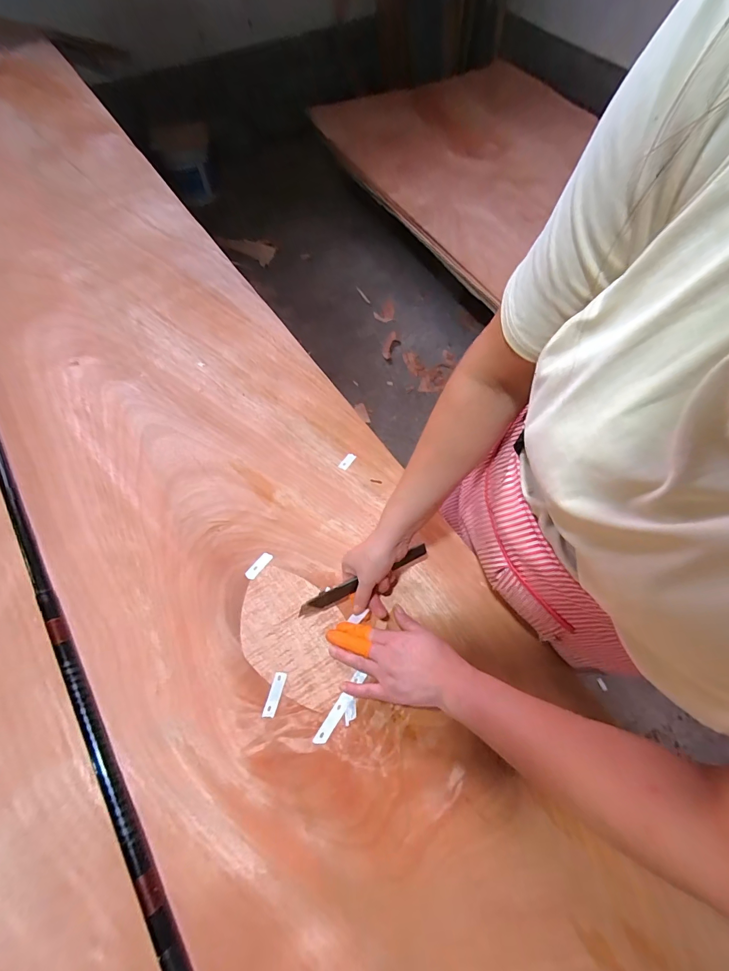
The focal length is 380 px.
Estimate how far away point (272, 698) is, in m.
0.443
